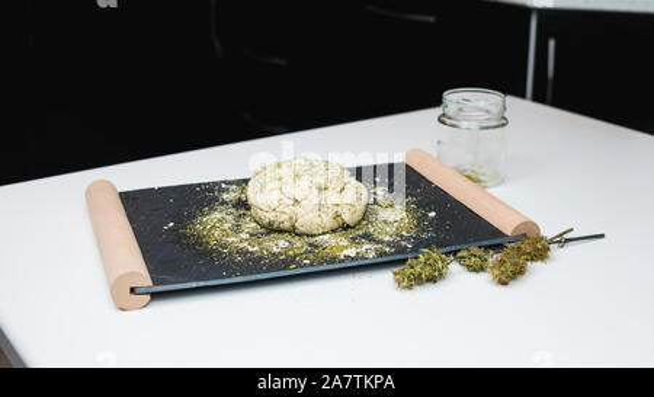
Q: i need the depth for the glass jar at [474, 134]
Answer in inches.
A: Looks like 42.6 inches.
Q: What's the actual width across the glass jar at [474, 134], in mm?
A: Something like 65 millimeters.
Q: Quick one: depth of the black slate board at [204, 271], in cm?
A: Somewhere near 86.8 centimeters.
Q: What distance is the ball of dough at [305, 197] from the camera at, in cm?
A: 93.1 centimeters.
